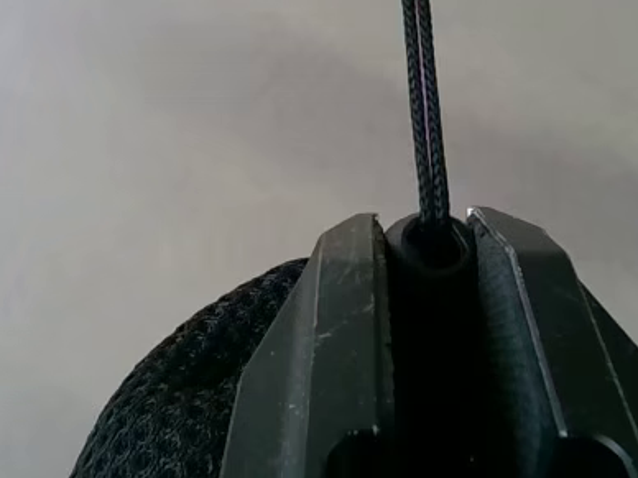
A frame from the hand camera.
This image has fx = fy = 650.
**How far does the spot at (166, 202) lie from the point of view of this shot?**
Somewhere near 187 mm.

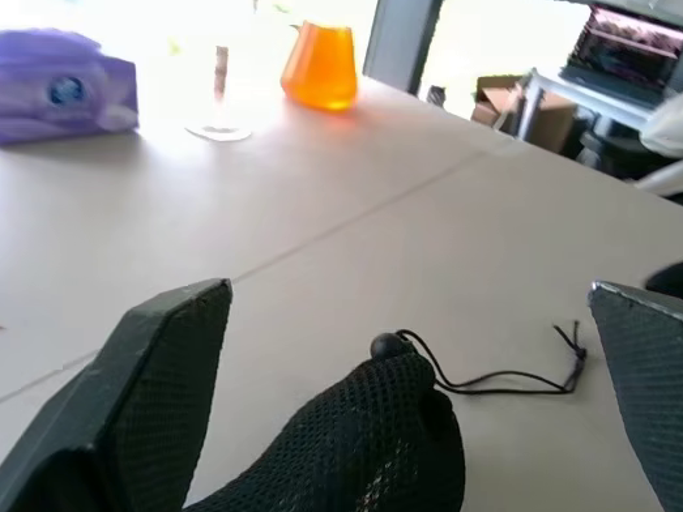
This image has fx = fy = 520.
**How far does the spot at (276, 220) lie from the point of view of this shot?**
Somewhere near 385 mm.

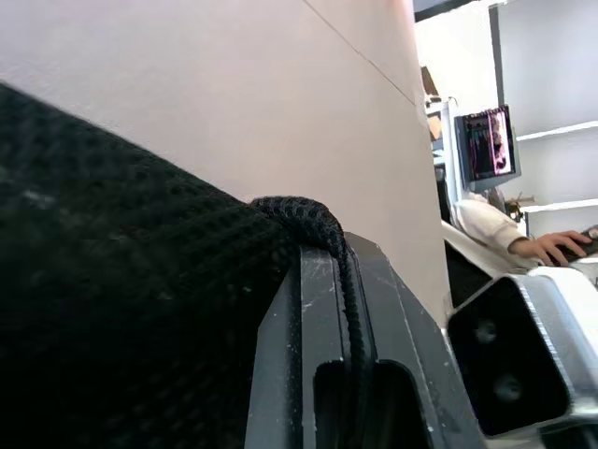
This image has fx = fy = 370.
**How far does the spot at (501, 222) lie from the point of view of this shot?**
Somewhere near 964 mm.

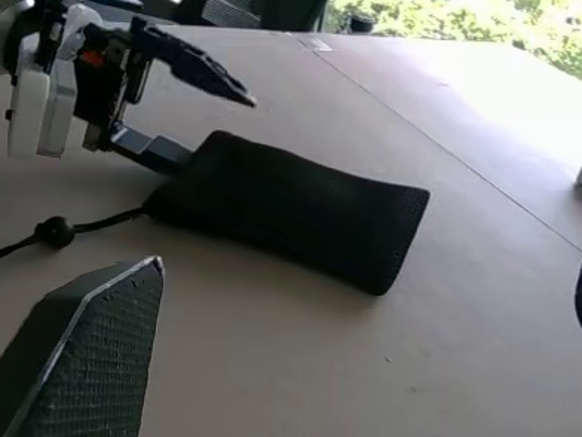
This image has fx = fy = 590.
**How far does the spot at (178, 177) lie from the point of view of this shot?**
Somewhere near 362 mm.

